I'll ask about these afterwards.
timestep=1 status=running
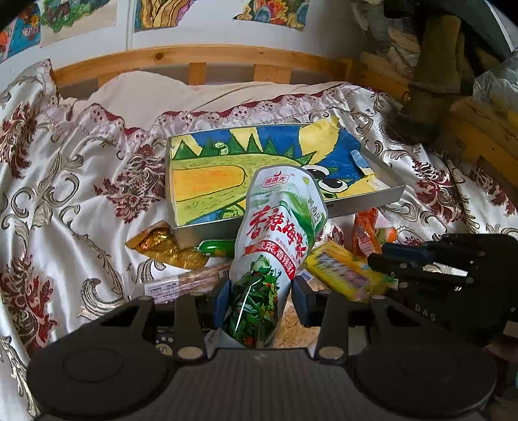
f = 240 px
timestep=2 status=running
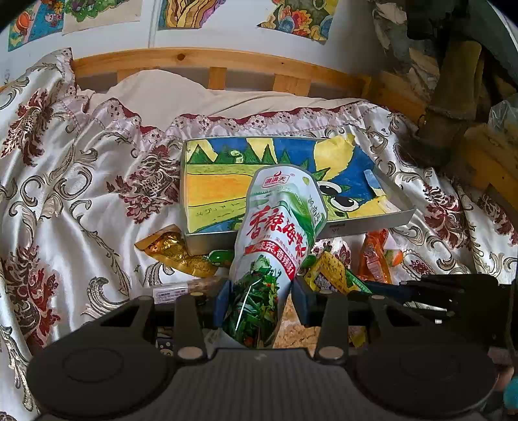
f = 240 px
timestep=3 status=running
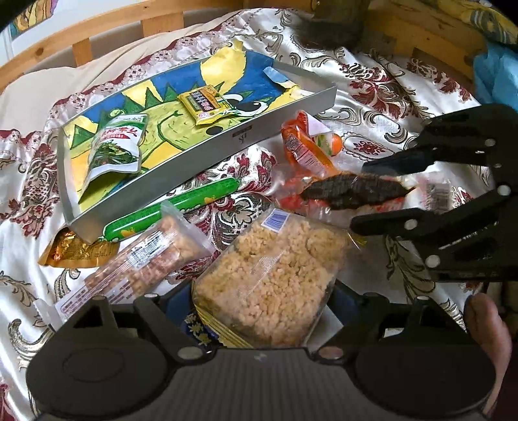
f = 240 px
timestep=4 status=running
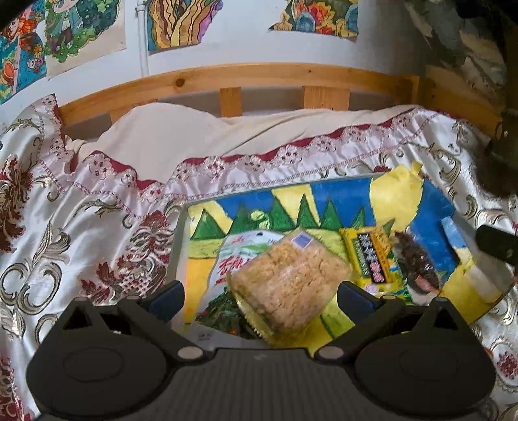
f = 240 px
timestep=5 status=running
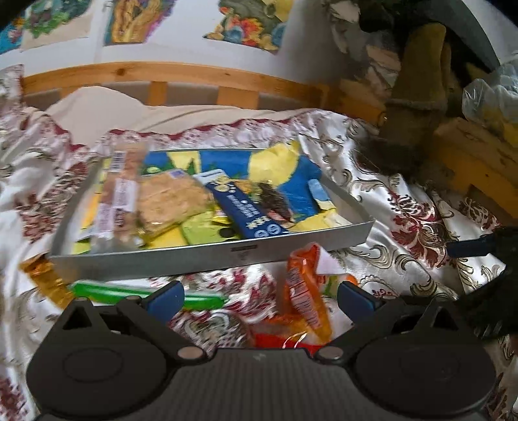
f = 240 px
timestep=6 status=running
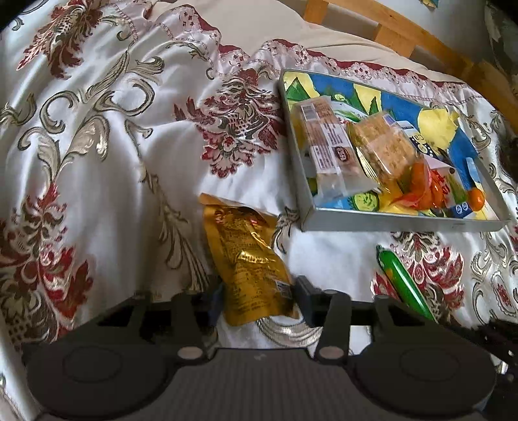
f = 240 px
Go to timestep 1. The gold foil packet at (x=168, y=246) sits 27 centimeters from the camera.
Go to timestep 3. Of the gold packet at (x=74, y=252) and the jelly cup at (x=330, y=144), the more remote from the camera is the jelly cup.
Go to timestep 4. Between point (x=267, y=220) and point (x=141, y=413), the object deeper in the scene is point (x=267, y=220).
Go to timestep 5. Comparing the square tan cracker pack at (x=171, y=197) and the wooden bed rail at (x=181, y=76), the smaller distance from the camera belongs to the square tan cracker pack.
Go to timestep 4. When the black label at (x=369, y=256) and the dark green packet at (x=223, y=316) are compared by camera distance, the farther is the black label.
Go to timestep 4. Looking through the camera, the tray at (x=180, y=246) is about 27 centimeters away.
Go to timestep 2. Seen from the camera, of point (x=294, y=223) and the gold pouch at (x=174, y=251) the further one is the gold pouch at (x=174, y=251).
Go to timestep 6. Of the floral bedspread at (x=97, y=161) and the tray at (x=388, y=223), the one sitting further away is the tray.
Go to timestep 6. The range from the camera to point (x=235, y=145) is 23 centimeters.
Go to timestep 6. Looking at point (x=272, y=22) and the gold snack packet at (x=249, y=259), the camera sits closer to the gold snack packet at (x=249, y=259).
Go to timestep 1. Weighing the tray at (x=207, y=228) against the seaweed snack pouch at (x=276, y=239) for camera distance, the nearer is the seaweed snack pouch.
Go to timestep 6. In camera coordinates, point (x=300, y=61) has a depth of 35 centimeters.
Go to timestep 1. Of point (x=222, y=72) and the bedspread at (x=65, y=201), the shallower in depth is the bedspread at (x=65, y=201).
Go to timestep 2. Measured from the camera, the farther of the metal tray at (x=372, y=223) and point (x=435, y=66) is point (x=435, y=66).
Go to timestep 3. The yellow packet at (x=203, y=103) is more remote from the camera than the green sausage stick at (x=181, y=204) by 8 centimeters.
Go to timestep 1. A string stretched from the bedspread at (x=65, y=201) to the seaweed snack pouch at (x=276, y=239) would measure 29 centimeters.
